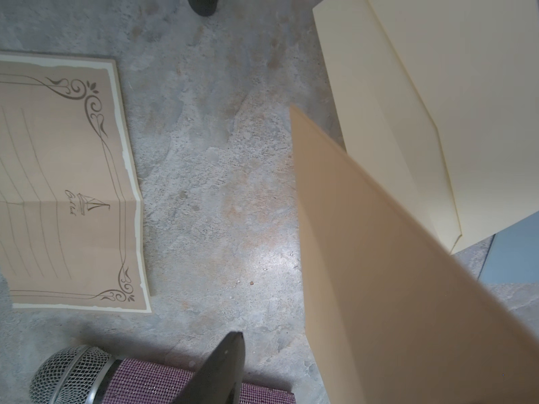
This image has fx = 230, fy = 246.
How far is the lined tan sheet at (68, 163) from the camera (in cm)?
17.5
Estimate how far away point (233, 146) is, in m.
0.17
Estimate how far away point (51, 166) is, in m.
0.16
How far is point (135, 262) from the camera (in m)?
0.19
